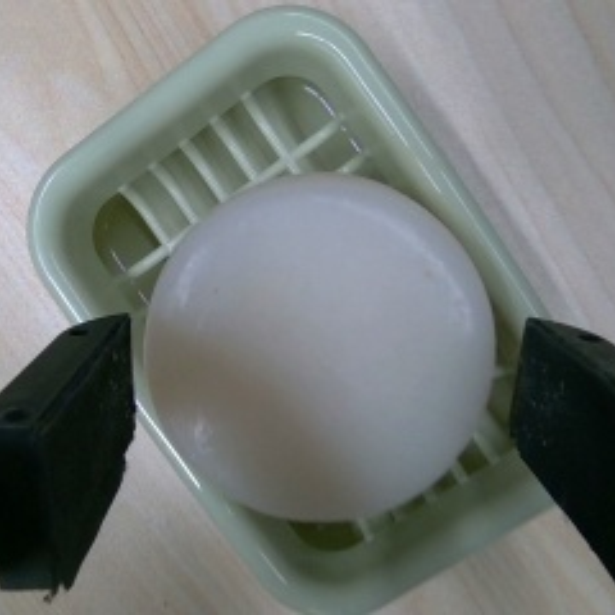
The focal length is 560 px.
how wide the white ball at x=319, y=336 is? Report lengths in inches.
roughly 2.4 inches

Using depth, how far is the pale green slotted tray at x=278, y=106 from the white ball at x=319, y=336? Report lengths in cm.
Best guess: 6.1 centimeters.

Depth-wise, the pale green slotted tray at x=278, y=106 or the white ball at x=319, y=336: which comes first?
the white ball

